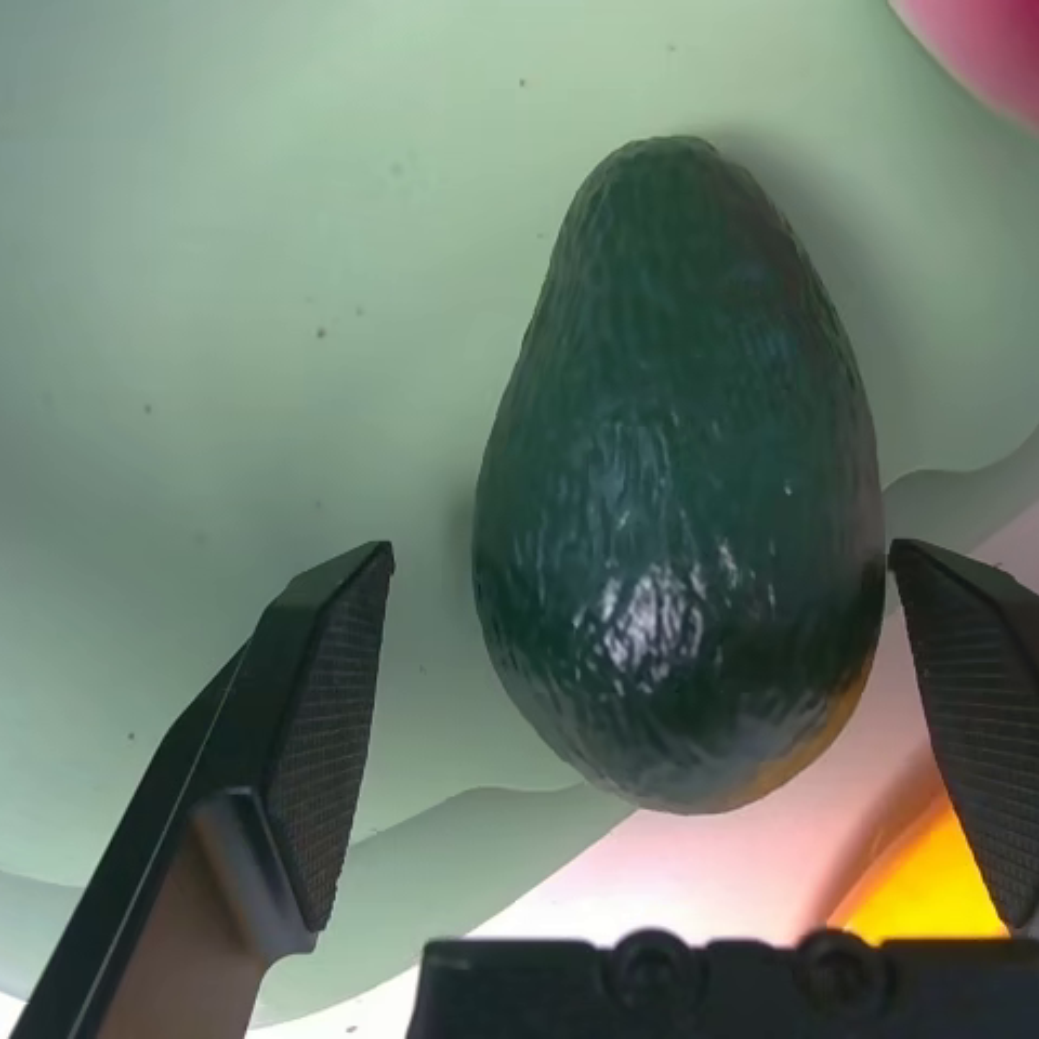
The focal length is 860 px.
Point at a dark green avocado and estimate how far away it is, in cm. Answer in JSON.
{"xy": [676, 542], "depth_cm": 10.0}
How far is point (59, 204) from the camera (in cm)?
13.9
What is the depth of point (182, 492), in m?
0.15
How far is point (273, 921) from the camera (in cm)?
8.6
